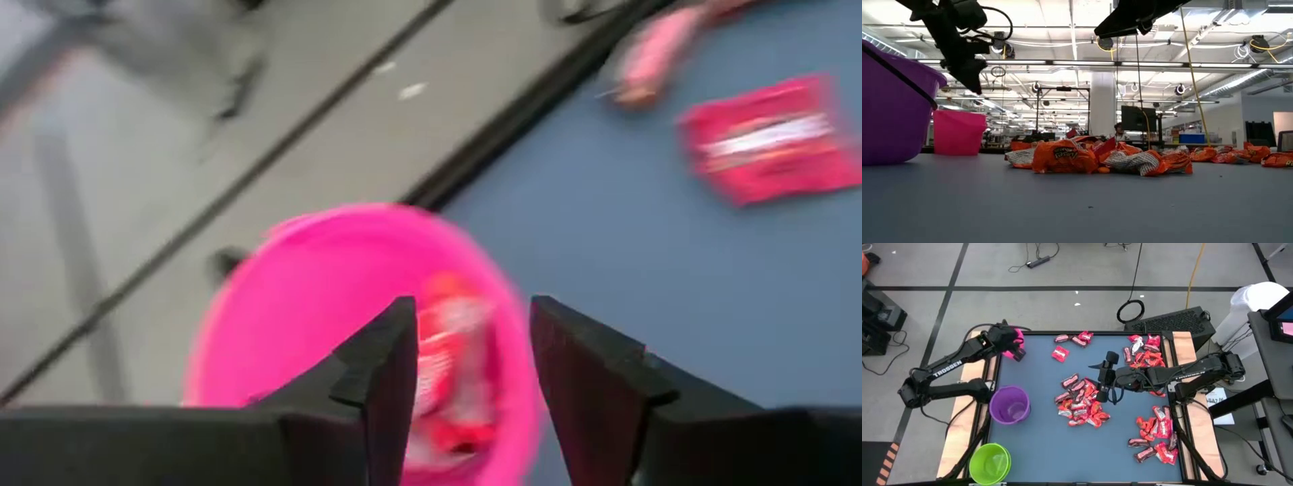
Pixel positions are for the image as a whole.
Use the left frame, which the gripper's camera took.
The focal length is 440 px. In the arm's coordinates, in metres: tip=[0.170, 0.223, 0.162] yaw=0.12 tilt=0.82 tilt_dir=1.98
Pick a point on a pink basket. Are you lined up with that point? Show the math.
Pink basket: at (290, 318)
Where the gripper would land, going straight down: (509, 361)
Offset right in the picture ~ -0.117 m
Offset up in the picture ~ 0.034 m
Picture right, in the arm's axes = (cos(yaw), sin(yaw)) = (cos(0.12), sin(0.12)) = (0.993, 0.120)
Picture up, in the arm's axes = (-sin(yaw), cos(yaw)) = (-0.120, 0.993)
Move = offset right * picture right + offset up * picture up = -0.117 * (0.993, 0.120) + 0.034 * (-0.120, 0.993) = (-0.120, 0.020) m
Target = tip + move = (0.170, 0.223) + (-0.120, 0.020) = (0.050, 0.243) m
Length of the move = sqrt((-0.120)**2 + 0.020**2) = 0.122 m
Lined up (within 0.02 m)? 0.122 >= 0.02, so no
